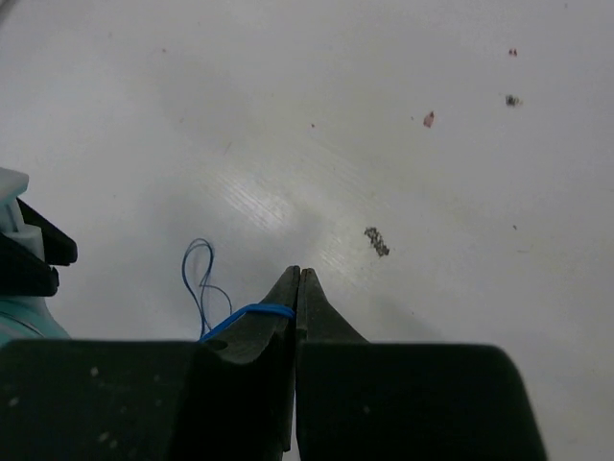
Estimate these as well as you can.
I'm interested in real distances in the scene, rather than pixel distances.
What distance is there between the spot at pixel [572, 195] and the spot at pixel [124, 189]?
The segment joining the spot at pixel [572, 195] and the spot at pixel [124, 189] has a length of 41.8 centimetres.
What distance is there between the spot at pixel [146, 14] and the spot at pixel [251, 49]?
The segment joining the spot at pixel [146, 14] and the spot at pixel [251, 49] has a length of 14.5 centimetres.
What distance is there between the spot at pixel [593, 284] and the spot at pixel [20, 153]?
The segment joining the spot at pixel [593, 284] and the spot at pixel [20, 153] has a length of 58.9 centimetres.
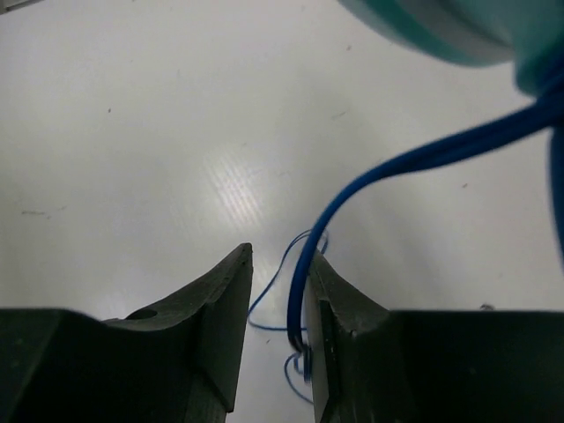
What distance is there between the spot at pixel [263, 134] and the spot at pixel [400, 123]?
The segment joining the spot at pixel [263, 134] and the spot at pixel [400, 123] has a length of 14.2 centimetres.
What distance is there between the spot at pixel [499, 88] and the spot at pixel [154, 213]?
The segment joining the spot at pixel [499, 88] and the spot at pixel [154, 213] has a length of 38.3 centimetres.
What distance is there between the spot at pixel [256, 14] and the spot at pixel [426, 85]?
The segment joining the spot at pixel [256, 14] and the spot at pixel [426, 85] has a length of 21.2 centimetres.
